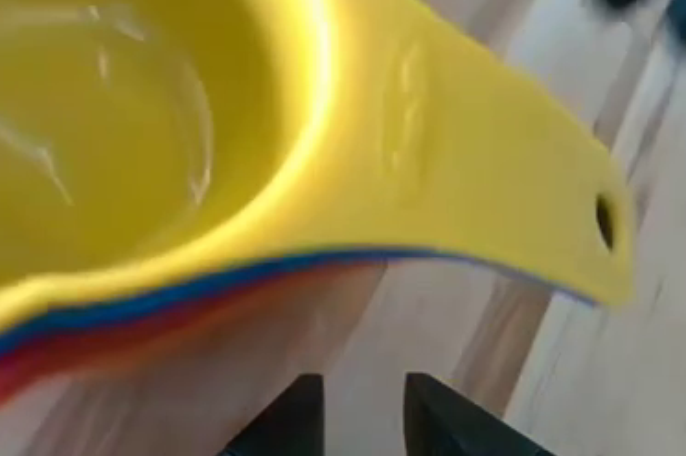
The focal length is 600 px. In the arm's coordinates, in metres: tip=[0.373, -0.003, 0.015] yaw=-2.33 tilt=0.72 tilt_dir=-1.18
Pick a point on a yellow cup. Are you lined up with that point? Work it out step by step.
Yellow cup: pixel (45, 136)
Spot straight below the gripper: (327, 416)
Offset right in the image: about -0.061 m
Offset up in the image: about 0.044 m
Image right, in the arm's axes = (cos(yaw), sin(yaw)) = (cos(-2.33), sin(-2.33)) = (-0.688, -0.725)
Image up, in the arm's axes = (-sin(yaw), cos(yaw)) = (0.725, -0.688)
Move = offset right * image right + offset up * image up = -0.061 * (-0.688, -0.725) + 0.044 * (0.725, -0.688) = (0.074, 0.014) m
Goal = tip + move = (0.373, -0.003) + (0.074, 0.014) = (0.447, 0.011) m
Length of the move = sqrt(0.074^2 + 0.014^2) = 0.075 m
Lined up (within 0.02 m)? 0.075 >= 0.02, so no
